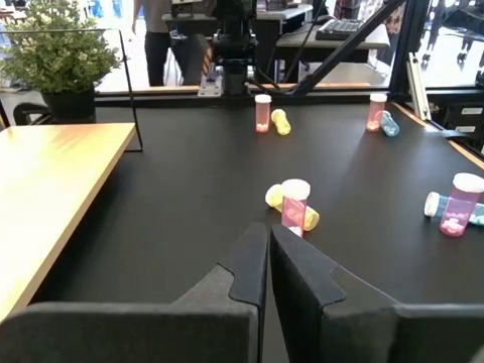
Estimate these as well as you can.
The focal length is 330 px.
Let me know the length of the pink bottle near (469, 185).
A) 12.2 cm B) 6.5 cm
B) 6.5 cm

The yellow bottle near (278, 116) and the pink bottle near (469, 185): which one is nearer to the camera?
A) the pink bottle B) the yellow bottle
A) the pink bottle

